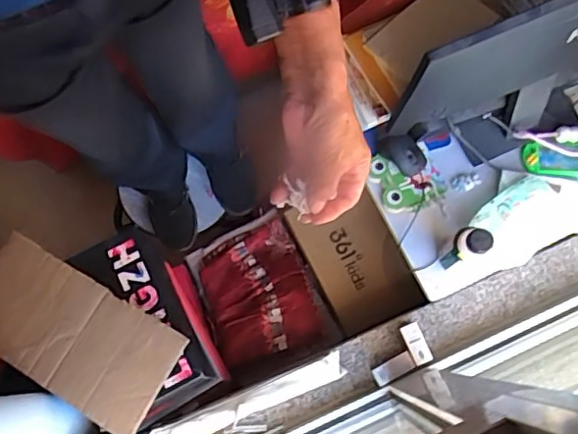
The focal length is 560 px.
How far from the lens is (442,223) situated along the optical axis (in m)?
1.034

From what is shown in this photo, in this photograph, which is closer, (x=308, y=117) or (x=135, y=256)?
(x=308, y=117)

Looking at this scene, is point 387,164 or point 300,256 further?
point 300,256

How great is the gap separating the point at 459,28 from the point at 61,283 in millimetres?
851

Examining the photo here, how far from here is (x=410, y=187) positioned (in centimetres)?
104.4

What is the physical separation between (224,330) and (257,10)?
83.4cm

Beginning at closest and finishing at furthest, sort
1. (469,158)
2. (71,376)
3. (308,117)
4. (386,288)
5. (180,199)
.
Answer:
(308,117), (71,376), (469,158), (386,288), (180,199)

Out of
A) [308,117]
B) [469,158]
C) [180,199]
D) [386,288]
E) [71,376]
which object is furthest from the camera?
[180,199]

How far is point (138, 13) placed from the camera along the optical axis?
0.684 m

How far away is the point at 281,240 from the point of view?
4.148 ft

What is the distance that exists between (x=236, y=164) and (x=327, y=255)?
32.3 cm

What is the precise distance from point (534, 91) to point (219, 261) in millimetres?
733

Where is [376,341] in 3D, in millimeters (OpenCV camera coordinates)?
(162, 230, 1034)

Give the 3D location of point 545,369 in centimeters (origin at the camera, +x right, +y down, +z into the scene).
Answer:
(47.0, 28.0, 101.8)

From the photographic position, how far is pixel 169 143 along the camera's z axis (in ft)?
3.737

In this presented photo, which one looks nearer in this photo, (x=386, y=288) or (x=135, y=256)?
(x=135, y=256)

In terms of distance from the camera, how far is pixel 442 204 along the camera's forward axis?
104.3cm

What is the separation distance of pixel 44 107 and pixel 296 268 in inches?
25.31

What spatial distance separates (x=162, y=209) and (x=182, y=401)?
1.593 feet

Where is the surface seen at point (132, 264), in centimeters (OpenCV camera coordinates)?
(-27.5, 8.4, 99.8)

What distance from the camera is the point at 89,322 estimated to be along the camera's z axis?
96.5cm

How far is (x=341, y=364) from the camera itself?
1.015 meters

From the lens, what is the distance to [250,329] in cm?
117.0
